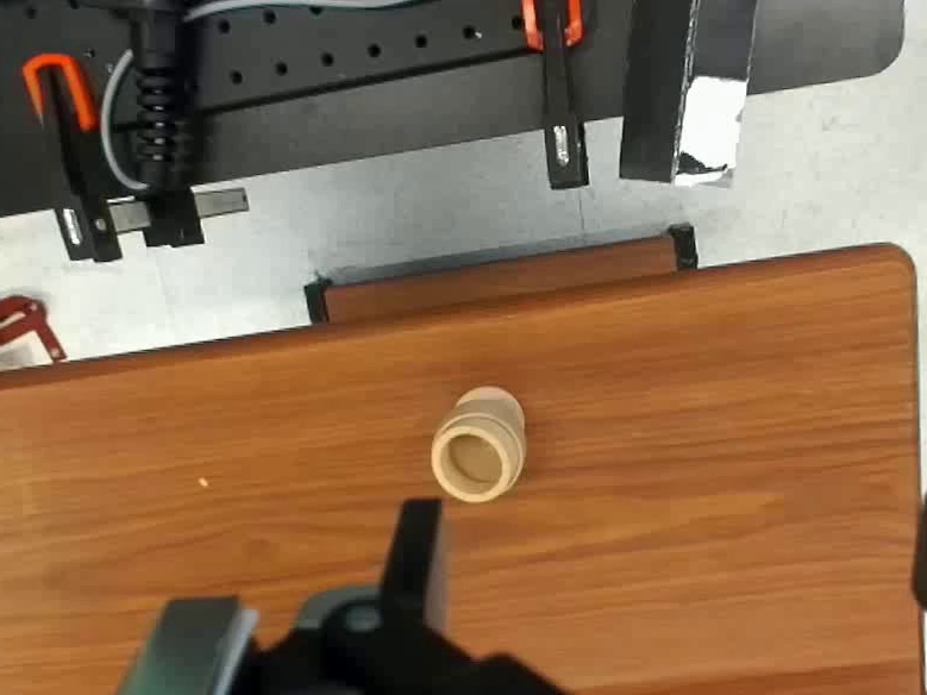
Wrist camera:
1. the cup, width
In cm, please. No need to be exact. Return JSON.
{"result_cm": 5}
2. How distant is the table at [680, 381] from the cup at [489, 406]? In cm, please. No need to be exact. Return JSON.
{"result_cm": 11}
